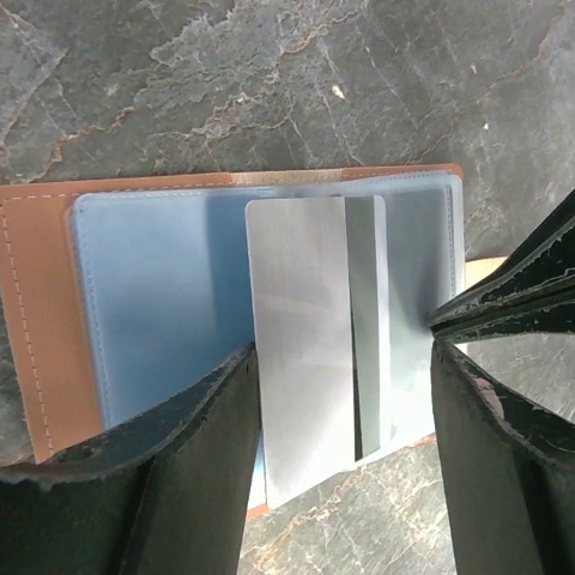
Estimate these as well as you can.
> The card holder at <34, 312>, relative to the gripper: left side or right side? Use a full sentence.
With the gripper as reference, the card holder at <34, 312> sits to the left.
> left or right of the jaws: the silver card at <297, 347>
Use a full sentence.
In the photo, the silver card at <297, 347> is found to the left of the gripper.
